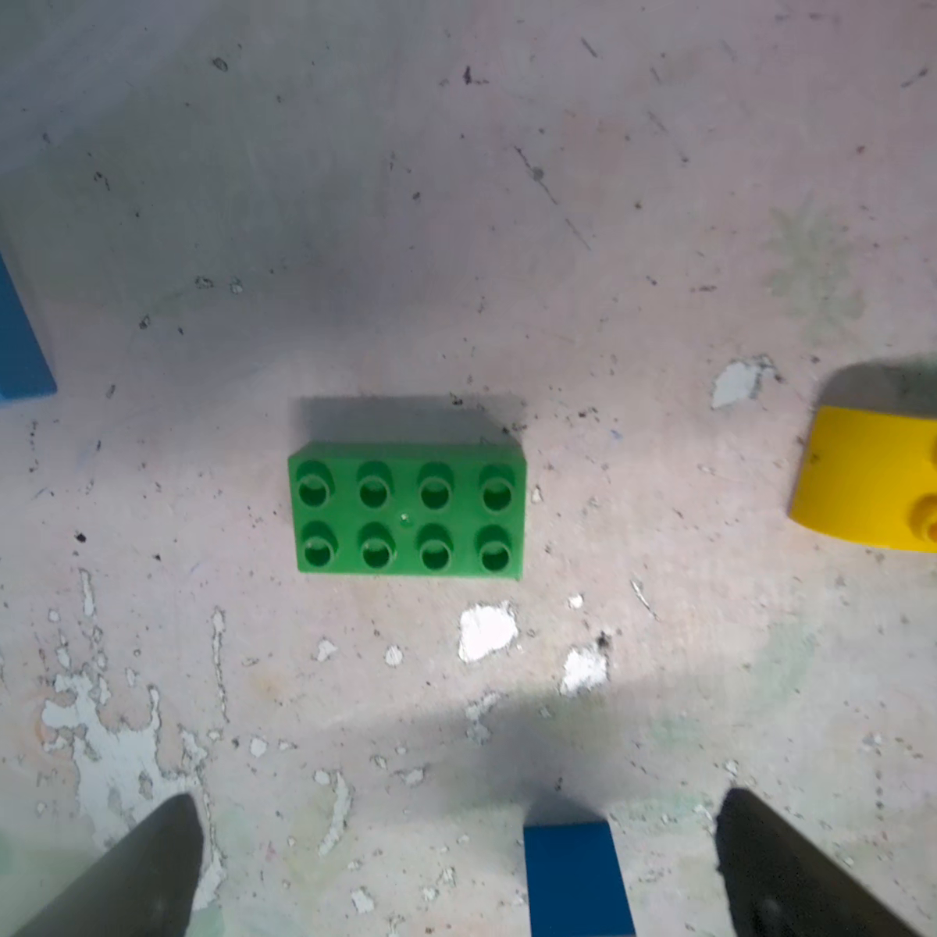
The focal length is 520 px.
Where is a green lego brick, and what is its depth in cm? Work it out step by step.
Location: (399, 509)
Edge pixels: (293, 508), (524, 512)
Size in pixels = sqrt((524 - 293)^2 + (512 - 508)^2) = 231 px
Real size ≈ 6.3 cm
Distance = focal length * real size / size in pixels = 520 * 6.3 / 231 = 14.2 cm
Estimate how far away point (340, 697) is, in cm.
18.4
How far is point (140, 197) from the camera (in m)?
0.140
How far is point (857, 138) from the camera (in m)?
0.127
